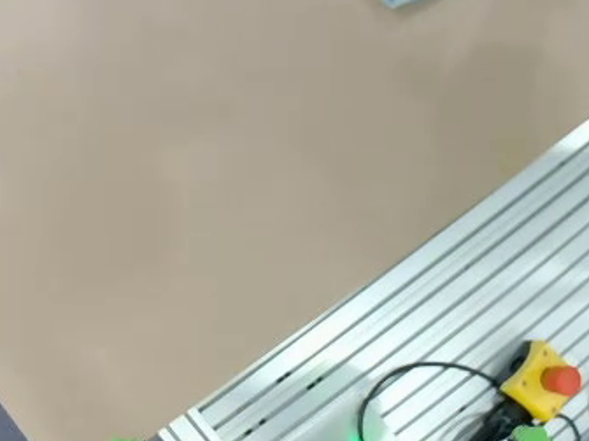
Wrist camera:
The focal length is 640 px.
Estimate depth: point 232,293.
64.1cm.
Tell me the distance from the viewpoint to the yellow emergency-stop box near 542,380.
73.1cm.
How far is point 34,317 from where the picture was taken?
62.8cm.
